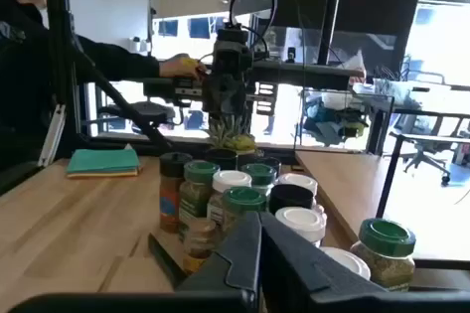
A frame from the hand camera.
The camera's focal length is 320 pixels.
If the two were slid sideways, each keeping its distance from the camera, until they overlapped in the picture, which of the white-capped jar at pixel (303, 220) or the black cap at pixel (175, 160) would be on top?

the white-capped jar

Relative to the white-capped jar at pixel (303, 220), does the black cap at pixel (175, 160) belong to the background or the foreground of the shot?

the background

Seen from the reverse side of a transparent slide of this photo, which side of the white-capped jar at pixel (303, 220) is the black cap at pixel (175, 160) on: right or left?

right

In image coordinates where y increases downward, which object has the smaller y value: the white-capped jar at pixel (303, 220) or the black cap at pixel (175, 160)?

the black cap

